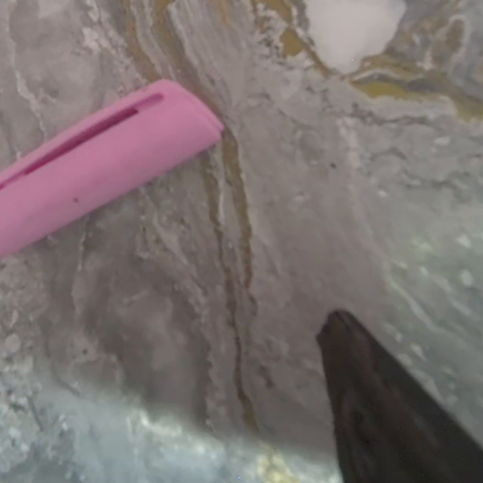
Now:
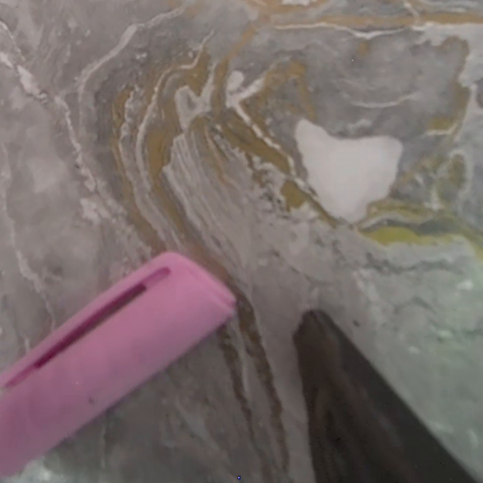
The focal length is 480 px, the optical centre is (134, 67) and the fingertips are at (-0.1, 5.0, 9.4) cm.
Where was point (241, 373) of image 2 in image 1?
[218, 200]
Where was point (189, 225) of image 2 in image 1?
[186, 61]
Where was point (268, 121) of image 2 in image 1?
out of view
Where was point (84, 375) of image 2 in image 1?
[72, 180]
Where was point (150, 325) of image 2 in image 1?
[140, 141]
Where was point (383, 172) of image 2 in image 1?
[383, 29]
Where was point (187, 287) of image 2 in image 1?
[179, 110]
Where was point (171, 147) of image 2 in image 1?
out of view
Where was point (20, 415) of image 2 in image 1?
[7, 212]
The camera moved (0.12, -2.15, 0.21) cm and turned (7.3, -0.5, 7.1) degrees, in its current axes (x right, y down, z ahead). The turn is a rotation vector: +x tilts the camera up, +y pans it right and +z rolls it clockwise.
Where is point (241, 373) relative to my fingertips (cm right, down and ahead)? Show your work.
In image 1: (218, 200)
Lens distortion: small, but non-square pixels can throw off triangulation
Estimated depth ≈ 10.0 cm
Right of the camera ≈ 2.2 cm
Down from the camera ≈ 6.0 cm
Offset = (right, down, depth) − fingertips = (2.2, 6.0, 10.0) − (-0.1, 5.0, 9.4) = (2.3, 1.0, 0.6) cm
Would closing now pinch that exact spot? maybe
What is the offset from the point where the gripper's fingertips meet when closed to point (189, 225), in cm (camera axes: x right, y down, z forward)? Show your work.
In image 1: (186, 61)
Lens distortion: small, but non-square pixels can throw off triangulation
Estimated depth ≈ 10.6 cm
Right of the camera ≈ 1.2 cm
Down from the camera ≈ 3.3 cm
Offset = (right, down, depth) − fingertips = (1.2, 3.3, 10.6) − (-0.1, 5.0, 9.4) = (1.3, -1.7, 1.2) cm
Would closing now pinch that exact spot? no
